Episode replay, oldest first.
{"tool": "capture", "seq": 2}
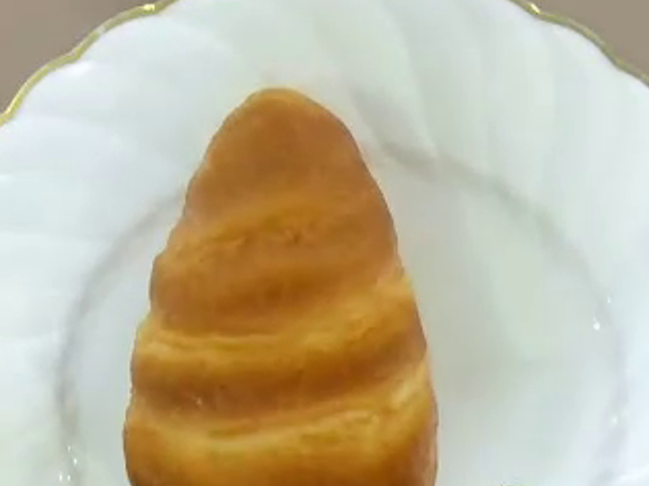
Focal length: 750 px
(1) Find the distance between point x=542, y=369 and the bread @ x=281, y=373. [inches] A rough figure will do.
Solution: I'd say 3 inches.
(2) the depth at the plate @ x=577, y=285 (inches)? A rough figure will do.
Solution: Estimated at 6 inches.
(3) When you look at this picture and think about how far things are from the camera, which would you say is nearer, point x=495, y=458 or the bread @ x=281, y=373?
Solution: The bread @ x=281, y=373 is in front.
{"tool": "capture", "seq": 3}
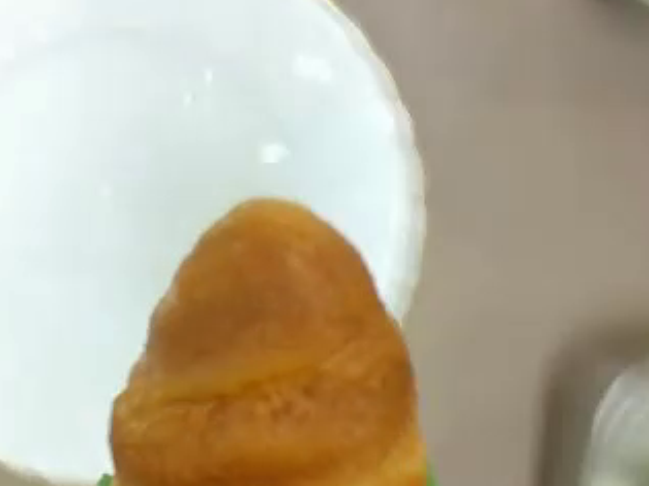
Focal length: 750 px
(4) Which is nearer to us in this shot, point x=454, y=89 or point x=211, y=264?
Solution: The closer one is point x=211, y=264.
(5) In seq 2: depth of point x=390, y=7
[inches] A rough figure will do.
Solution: It's about 6 inches away.
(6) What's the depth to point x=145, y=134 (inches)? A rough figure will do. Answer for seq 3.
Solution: Estimated at 10 inches.
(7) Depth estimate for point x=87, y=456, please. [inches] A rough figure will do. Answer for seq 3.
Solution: 11 inches.
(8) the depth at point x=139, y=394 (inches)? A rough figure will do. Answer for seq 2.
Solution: Depth: 6 inches.
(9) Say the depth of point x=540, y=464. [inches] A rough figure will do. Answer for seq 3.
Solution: Close to 14 inches.
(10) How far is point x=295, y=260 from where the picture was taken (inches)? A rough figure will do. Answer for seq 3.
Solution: Roughly 4 inches from the viewpoint.
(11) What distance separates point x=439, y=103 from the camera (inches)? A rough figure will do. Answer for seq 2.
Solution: The camera is 6 inches from point x=439, y=103.
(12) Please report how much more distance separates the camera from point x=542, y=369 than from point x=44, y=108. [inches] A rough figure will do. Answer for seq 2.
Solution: Something like 1 inch.
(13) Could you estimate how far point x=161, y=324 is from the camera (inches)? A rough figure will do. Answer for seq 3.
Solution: Around 4 inches.
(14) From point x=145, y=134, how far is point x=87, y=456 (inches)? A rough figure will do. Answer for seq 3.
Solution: approx 5 inches
